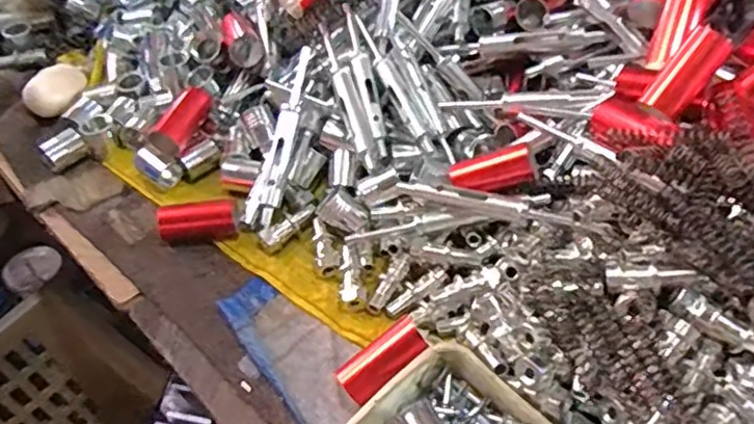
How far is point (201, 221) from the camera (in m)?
0.520
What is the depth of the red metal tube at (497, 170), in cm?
49.2
